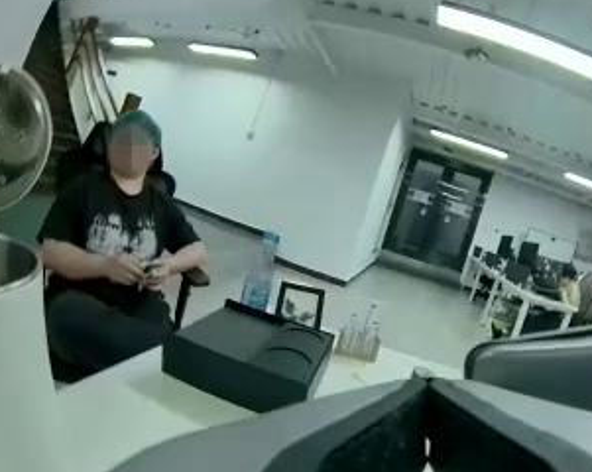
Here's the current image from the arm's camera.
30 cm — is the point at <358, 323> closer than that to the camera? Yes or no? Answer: no
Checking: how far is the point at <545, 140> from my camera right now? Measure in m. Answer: 3.060 m
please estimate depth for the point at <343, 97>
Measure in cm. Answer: 376.7 cm
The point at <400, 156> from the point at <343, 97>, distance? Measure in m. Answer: 1.215 m
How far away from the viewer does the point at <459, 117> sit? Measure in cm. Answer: 374.1 cm
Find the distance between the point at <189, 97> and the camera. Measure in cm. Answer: 474.0 cm
